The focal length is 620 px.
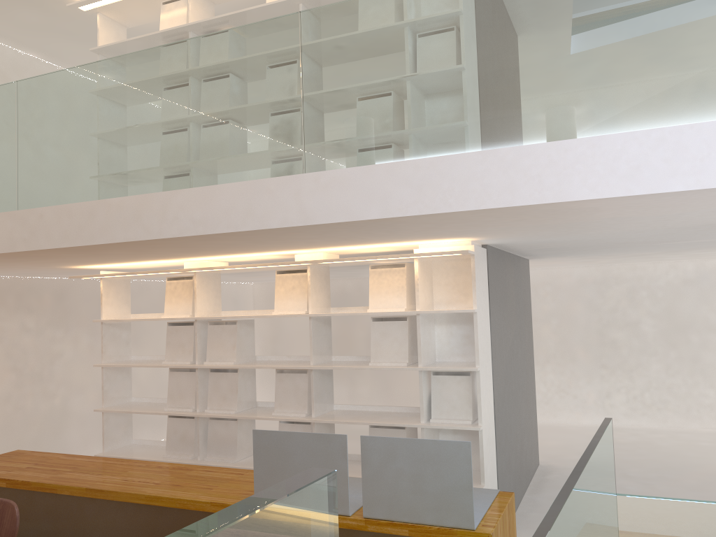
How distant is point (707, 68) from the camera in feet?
7.05

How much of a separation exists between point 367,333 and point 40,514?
5.34 meters

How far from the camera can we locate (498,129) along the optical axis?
2429 mm

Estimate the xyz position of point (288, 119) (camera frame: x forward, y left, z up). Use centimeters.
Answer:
(280, 31, 67)

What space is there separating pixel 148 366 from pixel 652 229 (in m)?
3.36

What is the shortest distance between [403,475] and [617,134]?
4.96 ft

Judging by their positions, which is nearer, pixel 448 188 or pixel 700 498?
pixel 448 188

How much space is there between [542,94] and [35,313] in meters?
5.02

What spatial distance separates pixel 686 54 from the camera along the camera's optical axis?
218 cm

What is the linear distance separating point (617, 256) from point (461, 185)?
3.77 meters

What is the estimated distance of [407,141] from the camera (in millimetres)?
2576

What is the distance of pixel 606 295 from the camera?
711cm

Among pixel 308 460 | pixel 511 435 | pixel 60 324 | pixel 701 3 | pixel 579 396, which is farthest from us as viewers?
pixel 579 396

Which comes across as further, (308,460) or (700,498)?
(700,498)

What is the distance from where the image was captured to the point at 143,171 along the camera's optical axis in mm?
3123

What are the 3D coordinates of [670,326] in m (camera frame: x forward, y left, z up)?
(6.85, -3.45, -0.64)

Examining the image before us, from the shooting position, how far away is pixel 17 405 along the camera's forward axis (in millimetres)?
5427

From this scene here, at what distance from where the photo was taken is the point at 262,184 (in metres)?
2.72

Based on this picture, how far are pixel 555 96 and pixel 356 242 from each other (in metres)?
1.45

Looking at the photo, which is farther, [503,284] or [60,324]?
[60,324]

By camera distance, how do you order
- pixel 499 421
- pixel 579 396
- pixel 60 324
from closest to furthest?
pixel 499 421 < pixel 60 324 < pixel 579 396

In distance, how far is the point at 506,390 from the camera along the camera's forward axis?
4227mm

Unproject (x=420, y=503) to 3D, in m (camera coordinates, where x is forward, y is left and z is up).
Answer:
(2.44, -0.25, -0.92)
